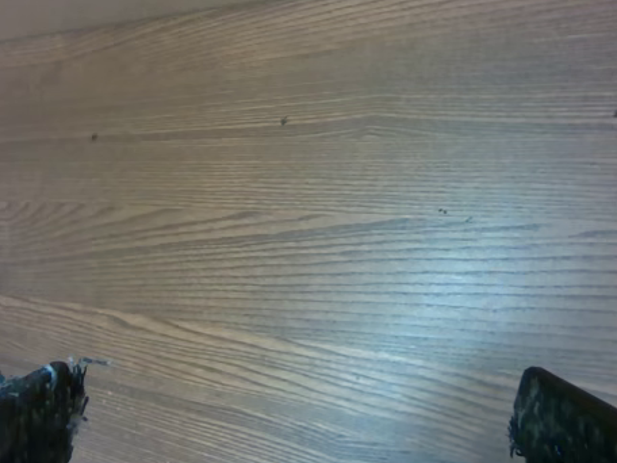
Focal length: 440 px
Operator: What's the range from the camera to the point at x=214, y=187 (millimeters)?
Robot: 475mm
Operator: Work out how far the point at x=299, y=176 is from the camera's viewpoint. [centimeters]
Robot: 44.3cm
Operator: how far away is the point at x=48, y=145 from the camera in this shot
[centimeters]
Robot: 58.0cm
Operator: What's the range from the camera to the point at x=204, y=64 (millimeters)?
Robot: 519mm
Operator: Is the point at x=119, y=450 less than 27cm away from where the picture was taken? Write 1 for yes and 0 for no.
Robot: 0
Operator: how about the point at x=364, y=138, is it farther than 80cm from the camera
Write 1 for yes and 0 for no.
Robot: 0
